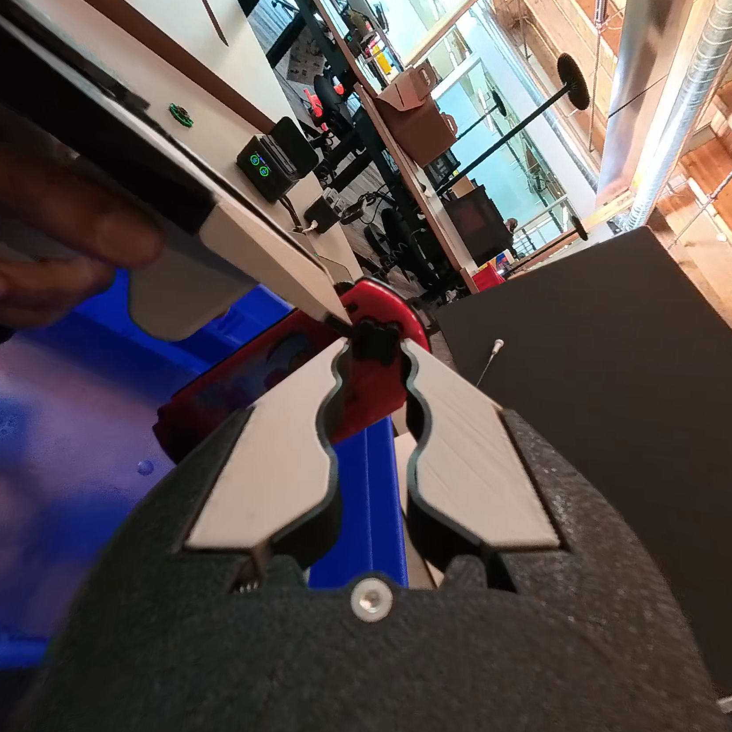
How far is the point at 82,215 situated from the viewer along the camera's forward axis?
111mm

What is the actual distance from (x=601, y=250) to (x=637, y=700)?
50.7 centimetres

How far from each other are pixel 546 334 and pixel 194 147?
498mm

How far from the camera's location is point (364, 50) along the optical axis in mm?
2507

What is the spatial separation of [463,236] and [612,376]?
2.32 m

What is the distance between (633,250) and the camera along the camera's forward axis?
424 millimetres

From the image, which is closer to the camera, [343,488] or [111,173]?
[111,173]

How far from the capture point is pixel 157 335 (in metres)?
0.14

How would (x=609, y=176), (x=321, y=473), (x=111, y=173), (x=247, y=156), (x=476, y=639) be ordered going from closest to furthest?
(x=476, y=639), (x=321, y=473), (x=111, y=173), (x=247, y=156), (x=609, y=176)

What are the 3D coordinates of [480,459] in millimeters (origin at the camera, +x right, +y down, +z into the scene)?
(26, 21, 79)

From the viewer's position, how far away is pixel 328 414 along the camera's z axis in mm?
98

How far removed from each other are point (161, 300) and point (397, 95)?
236.7 centimetres

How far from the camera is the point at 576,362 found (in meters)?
0.40

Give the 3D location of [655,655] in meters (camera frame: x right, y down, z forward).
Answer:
(0.041, 0.041, 0.047)

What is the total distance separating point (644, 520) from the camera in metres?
0.34

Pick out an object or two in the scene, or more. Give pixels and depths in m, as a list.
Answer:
- small black lobed knob [373, 343]: 0.149 m

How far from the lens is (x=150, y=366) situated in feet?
0.91

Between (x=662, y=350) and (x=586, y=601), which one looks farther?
(x=662, y=350)
